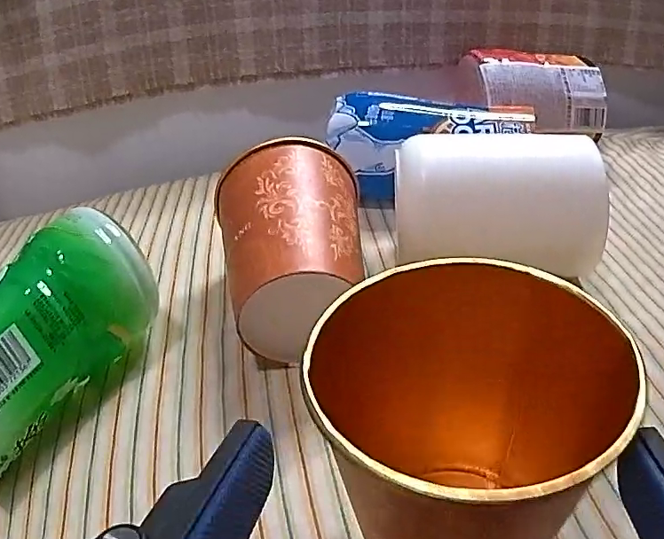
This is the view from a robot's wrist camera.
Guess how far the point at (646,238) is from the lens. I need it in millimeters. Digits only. 294
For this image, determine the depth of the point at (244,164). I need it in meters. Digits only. 0.249
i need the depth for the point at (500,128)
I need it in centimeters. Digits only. 29.1
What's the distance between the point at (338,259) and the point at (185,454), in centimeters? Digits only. 9.3
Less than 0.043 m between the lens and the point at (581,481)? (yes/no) No
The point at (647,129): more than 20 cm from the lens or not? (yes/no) Yes
